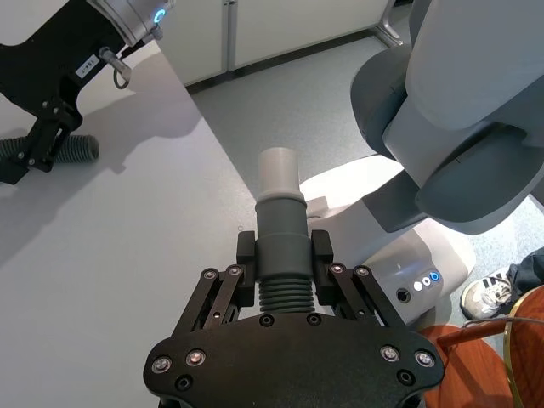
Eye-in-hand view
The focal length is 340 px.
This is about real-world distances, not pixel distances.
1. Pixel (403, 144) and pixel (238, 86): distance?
1.34 m
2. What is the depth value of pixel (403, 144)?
0.55 m
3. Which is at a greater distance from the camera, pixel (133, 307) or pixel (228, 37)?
pixel (228, 37)
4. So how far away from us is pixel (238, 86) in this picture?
1.72 m
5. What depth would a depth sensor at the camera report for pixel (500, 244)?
1.51 m
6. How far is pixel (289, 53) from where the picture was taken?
1.91 m
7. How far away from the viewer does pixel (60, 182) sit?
0.29 m
